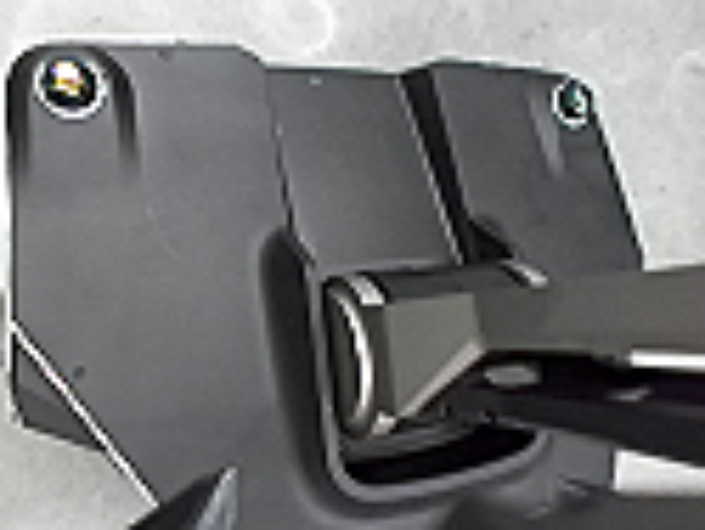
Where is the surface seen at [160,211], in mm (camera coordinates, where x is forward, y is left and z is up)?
(412, 160, 45)

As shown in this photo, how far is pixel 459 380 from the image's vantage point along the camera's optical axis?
327mm

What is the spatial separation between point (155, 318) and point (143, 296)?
0.066ft

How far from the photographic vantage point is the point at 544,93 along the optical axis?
2.053 ft

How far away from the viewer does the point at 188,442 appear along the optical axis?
0.37 meters

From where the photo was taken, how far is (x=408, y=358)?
340mm

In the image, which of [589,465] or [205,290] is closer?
[205,290]

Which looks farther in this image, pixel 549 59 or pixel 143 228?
pixel 549 59

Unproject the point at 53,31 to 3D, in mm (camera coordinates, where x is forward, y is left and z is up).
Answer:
(678, 417, 328)

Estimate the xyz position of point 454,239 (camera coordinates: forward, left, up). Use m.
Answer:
(0.554, -0.106, 0.027)

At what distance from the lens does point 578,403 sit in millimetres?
286

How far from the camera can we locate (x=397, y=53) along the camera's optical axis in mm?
916

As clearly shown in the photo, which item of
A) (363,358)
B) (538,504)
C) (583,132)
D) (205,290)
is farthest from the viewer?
(583,132)

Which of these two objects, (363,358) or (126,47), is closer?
(363,358)

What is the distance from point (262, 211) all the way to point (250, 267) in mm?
53

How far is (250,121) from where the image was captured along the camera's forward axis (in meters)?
0.47

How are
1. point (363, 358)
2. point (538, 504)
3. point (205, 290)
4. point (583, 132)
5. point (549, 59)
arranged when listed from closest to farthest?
point (363, 358) → point (205, 290) → point (538, 504) → point (583, 132) → point (549, 59)

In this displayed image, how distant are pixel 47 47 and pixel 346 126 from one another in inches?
11.52

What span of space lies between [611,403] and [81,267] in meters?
0.36

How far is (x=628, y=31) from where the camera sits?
1.16 meters

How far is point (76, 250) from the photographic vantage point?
1.251 ft

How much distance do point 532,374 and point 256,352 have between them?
0.665 feet

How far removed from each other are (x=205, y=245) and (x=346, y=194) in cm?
16.8
